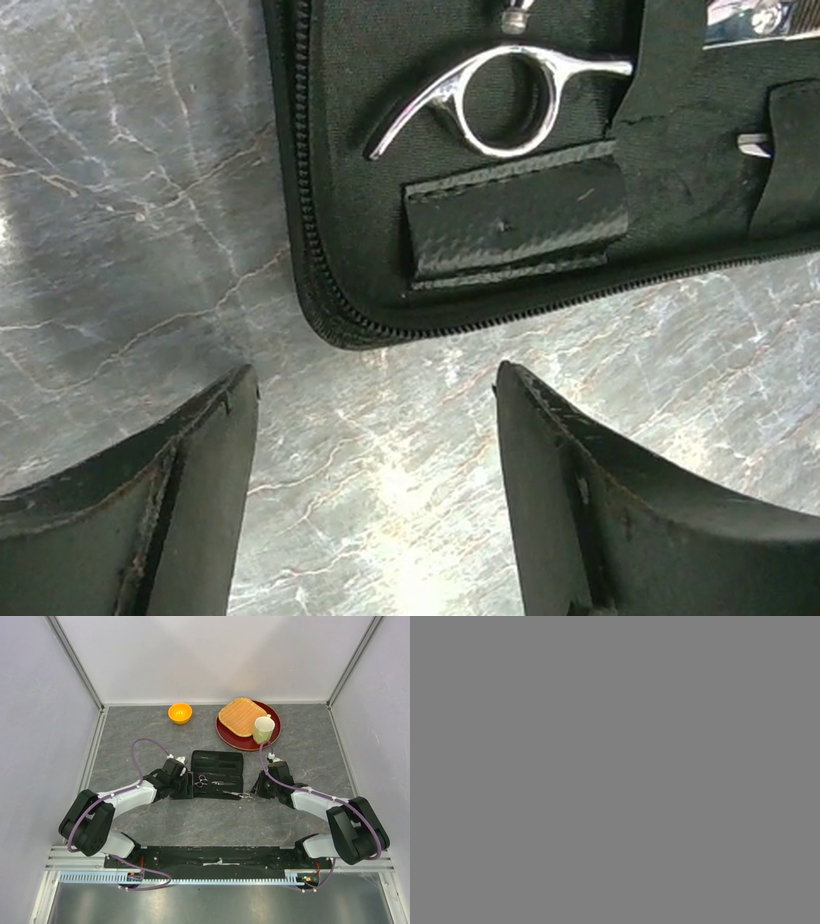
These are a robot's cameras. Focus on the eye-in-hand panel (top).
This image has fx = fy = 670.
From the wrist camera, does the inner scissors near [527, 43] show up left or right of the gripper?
right
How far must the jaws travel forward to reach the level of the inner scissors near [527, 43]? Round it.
0.04 meters
